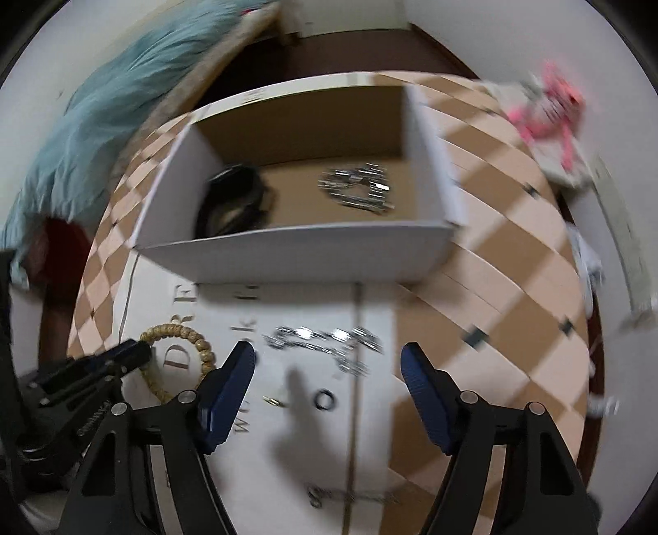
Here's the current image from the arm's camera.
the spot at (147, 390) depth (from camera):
0.16 m.
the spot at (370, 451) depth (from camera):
0.13 m.
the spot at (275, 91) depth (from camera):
0.27 m.
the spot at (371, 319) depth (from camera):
0.15 m.
